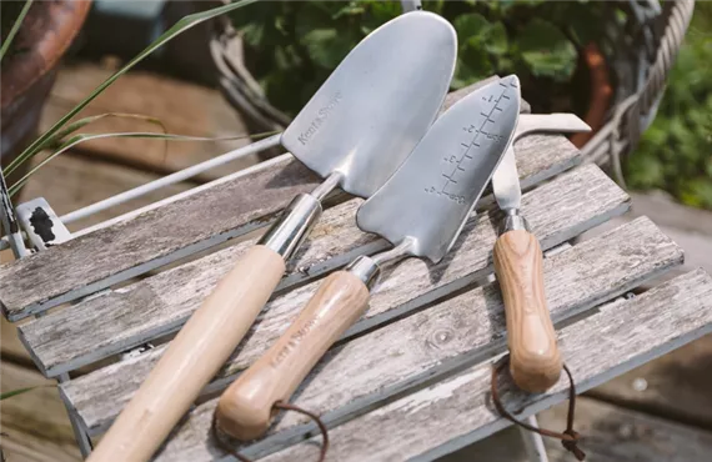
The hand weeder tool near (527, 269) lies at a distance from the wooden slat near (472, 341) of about 58 mm.
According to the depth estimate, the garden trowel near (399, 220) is 1005 mm from the camera.
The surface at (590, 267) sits 1005 mm from the camera.
